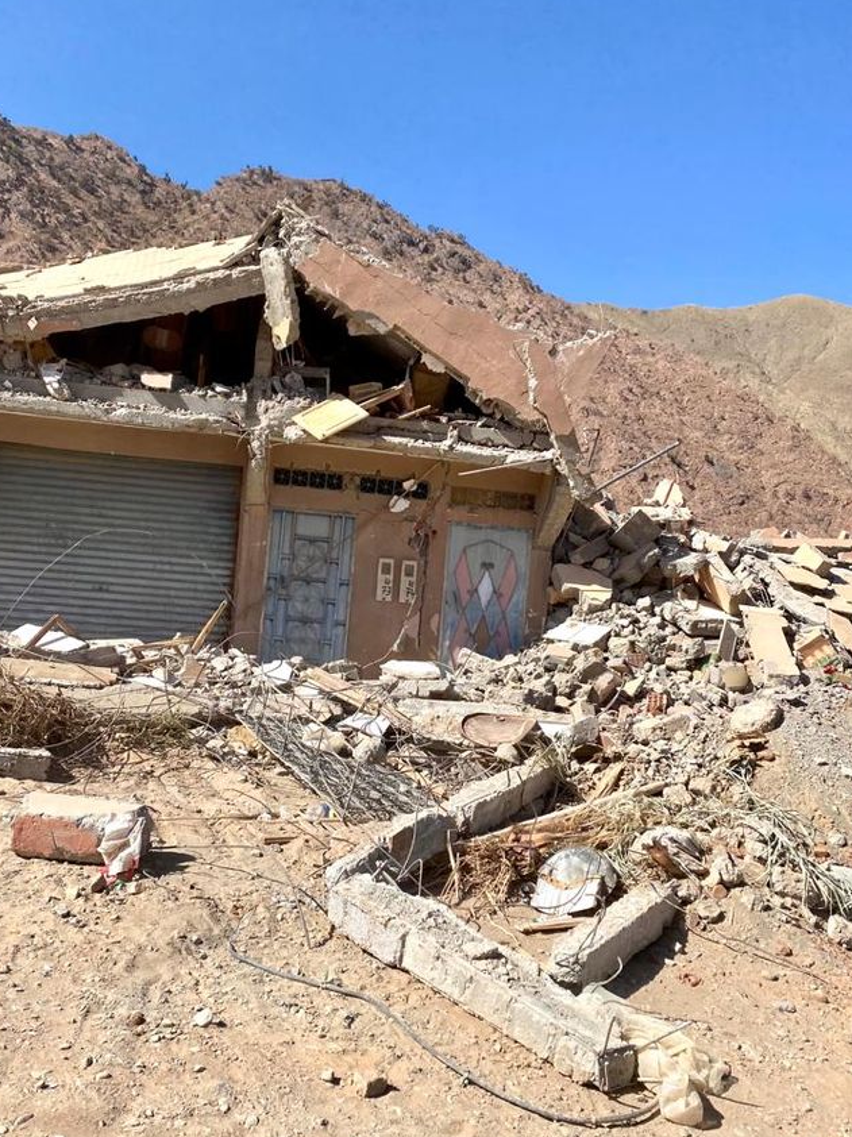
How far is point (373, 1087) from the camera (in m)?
4.055
